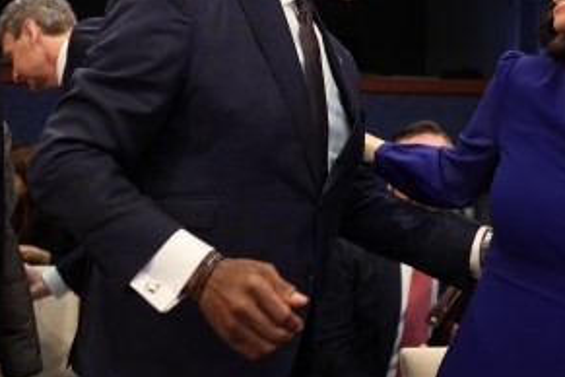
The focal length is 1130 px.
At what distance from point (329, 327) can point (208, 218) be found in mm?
1940

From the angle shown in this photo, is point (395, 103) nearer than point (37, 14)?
No

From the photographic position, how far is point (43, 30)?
378 cm

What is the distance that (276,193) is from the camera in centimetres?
154

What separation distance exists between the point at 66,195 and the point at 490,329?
0.55m

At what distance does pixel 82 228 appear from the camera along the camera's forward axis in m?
1.38

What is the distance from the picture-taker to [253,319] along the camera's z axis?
4.19 feet

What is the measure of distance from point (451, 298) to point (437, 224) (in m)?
0.71

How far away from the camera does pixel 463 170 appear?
5.40 ft

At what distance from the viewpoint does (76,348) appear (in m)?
1.71

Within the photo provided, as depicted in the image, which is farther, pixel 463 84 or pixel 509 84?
pixel 463 84

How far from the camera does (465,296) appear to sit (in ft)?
7.93

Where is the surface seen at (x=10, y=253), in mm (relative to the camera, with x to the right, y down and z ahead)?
(-469, 112, 1954)

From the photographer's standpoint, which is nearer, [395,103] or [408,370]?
[408,370]

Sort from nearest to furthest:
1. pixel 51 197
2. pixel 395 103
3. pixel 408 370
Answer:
1. pixel 51 197
2. pixel 408 370
3. pixel 395 103

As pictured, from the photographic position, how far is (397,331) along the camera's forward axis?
3499 millimetres

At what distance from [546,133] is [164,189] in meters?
0.50

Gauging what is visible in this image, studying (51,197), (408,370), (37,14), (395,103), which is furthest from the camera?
(395,103)

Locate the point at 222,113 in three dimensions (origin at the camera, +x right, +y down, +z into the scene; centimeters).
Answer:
(-8, -10, 151)

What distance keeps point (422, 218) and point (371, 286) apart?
165 cm

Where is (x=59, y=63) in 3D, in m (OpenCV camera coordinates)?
(-0.76, -0.43, 3.82)

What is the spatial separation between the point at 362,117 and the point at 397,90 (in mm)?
4096

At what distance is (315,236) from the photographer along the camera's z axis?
1592mm
